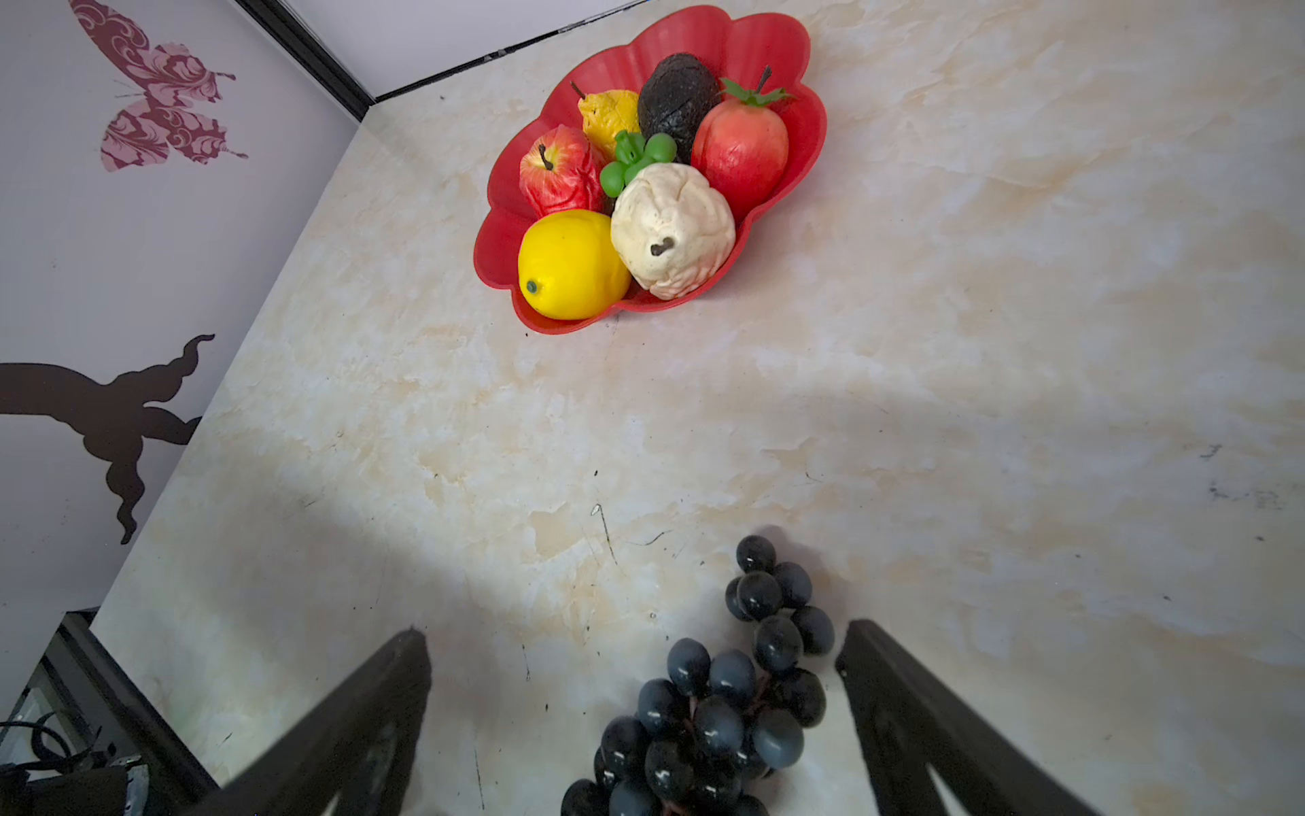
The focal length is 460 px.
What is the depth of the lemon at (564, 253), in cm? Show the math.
Physical size: about 6.2 cm
Endpoints: (550, 214), (588, 317)
Size in pixels = sqrt((588 - 550)^2 + (317 - 214)^2) = 110 px
Depth = focal length * physical size / size in pixels = 460 * 6.2 / 110 = 25.9 cm
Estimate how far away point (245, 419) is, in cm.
50.6
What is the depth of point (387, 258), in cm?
50.2
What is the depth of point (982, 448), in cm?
20.5
